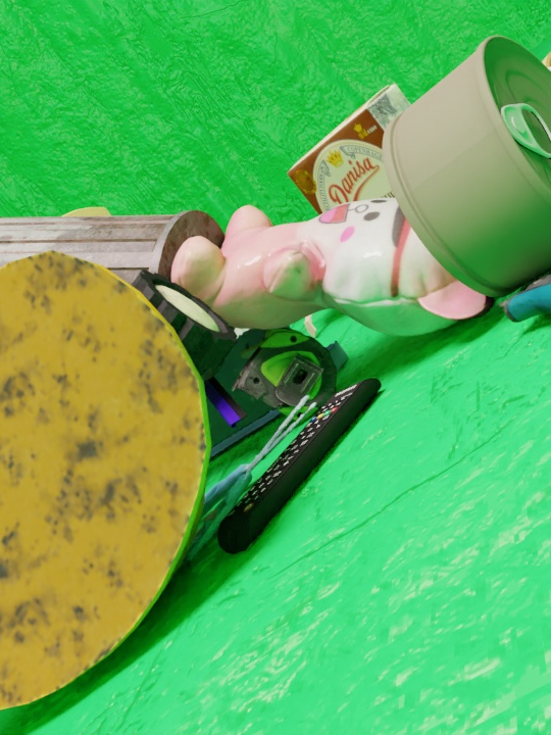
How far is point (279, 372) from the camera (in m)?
0.640
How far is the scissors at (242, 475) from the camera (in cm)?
60.6
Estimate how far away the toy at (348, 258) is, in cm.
61.7
